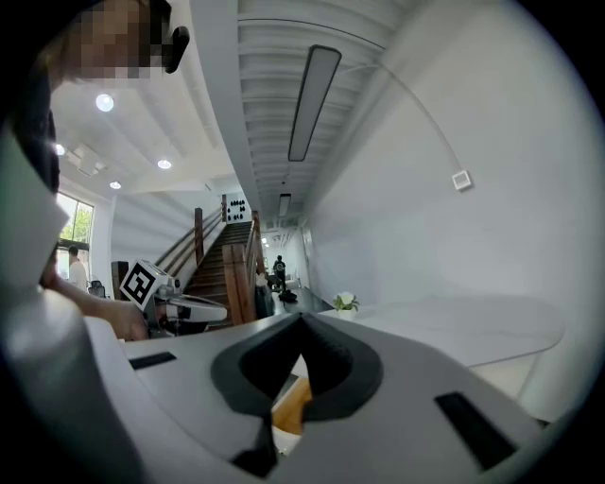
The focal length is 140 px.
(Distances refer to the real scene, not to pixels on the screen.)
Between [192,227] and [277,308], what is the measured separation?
108.50 inches

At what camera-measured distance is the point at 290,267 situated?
5034mm

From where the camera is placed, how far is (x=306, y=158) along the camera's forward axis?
6.729ft

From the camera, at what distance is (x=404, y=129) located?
74.0 cm

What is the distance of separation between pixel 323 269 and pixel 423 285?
7.017ft

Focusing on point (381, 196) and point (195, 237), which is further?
point (195, 237)

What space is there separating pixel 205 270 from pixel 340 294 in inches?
112.15

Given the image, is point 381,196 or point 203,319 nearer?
point 203,319

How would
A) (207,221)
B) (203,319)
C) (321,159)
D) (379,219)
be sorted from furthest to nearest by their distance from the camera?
1. (207,221)
2. (321,159)
3. (379,219)
4. (203,319)

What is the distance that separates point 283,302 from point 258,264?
142.1cm

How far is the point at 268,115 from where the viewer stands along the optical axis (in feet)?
4.012

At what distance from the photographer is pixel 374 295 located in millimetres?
1386

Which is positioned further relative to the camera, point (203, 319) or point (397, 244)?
point (397, 244)

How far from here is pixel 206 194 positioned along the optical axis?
380.6 cm

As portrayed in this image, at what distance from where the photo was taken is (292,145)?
1305mm

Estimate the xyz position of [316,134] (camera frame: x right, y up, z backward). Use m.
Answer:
(0.152, 1.408, -1.599)

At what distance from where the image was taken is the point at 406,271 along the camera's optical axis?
3.170ft

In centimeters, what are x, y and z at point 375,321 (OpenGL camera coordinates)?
(33.7, -37.7, -58.1)

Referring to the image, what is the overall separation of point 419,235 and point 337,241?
4.444 feet

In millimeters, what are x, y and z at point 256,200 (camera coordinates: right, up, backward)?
(-982, 850, -2773)

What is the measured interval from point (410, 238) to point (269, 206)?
333.1cm

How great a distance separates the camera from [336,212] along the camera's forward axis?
6.734ft

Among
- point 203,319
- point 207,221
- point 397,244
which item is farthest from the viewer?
point 207,221
